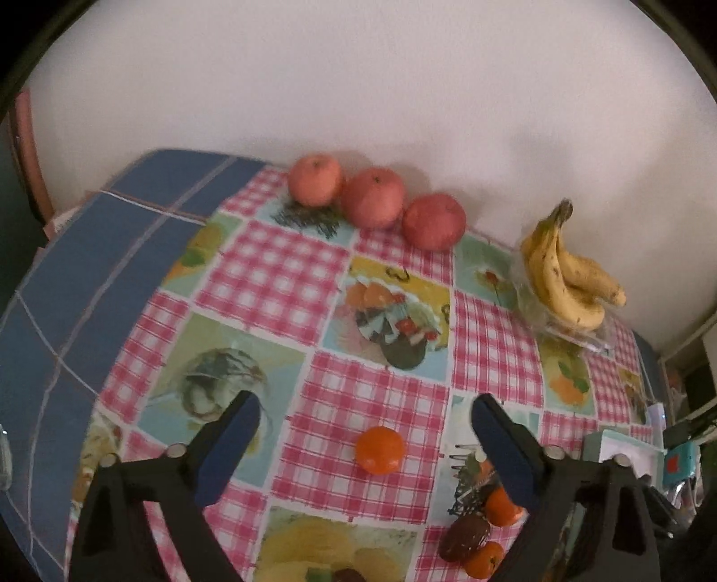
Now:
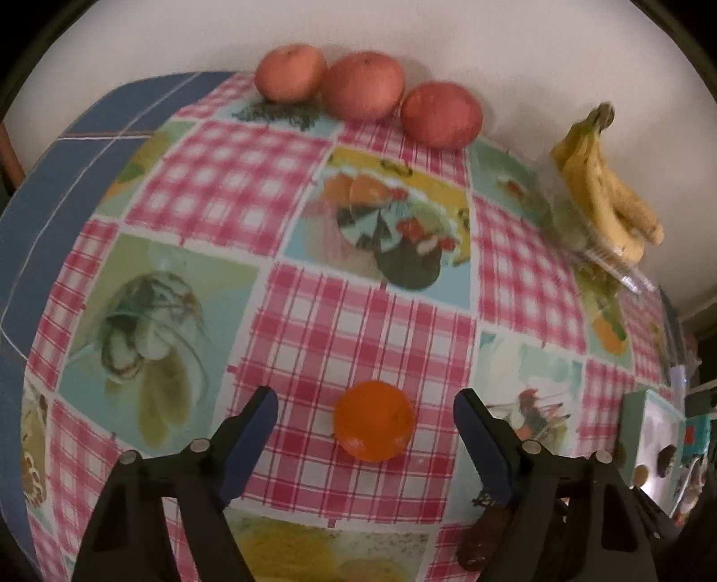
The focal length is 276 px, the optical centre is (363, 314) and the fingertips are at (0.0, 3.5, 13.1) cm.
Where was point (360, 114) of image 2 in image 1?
[370, 225]
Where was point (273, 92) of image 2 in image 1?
[302, 198]
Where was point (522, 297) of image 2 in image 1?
[487, 369]
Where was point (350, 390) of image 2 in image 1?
[365, 433]
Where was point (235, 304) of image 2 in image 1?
[289, 377]
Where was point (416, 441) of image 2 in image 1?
[406, 466]
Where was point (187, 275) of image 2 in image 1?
[253, 353]
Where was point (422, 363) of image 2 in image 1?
[411, 417]
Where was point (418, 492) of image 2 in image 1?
[408, 501]
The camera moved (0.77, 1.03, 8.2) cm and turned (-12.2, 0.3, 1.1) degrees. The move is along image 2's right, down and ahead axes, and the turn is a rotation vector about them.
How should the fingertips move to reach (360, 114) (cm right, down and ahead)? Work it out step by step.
Same point in image 1: (370, 225)
Lens distortion: too large to triangulate
Estimated depth ≈ 19.3 cm
Right of the camera ≈ -0.3 cm
Down from the camera ≈ -17.4 cm
From the fingertips = (right, down, depth) − fingertips = (-0.3, -17.4, 19.3) − (0.0, 3.5, 13.1) = (-0.3, -20.9, 6.2) cm
Between the fingers? no
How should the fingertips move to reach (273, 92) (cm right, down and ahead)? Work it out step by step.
Same point in image 1: (302, 198)
Lens distortion: too large to triangulate
Estimated depth ≈ 18.1 cm
Right of the camera ≈ -8.3 cm
Down from the camera ≈ -20.4 cm
From the fingertips = (right, down, depth) − fingertips = (-8.3, -20.4, 18.1) − (0.0, 3.5, 13.1) = (-8.3, -23.9, 5.0) cm
Between the fingers? no
